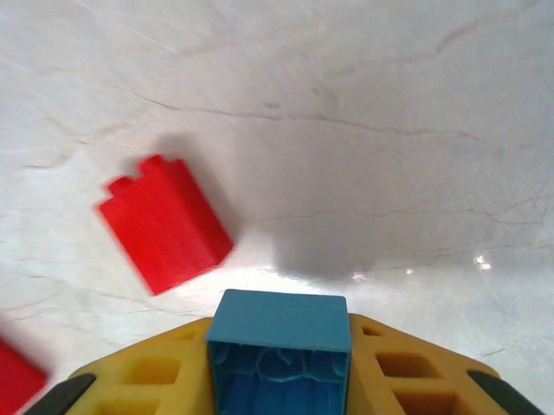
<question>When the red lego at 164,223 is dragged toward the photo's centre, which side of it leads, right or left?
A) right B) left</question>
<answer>A</answer>
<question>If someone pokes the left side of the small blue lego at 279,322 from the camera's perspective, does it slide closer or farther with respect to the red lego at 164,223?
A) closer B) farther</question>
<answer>B</answer>
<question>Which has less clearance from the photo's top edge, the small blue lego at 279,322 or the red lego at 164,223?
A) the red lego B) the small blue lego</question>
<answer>A</answer>
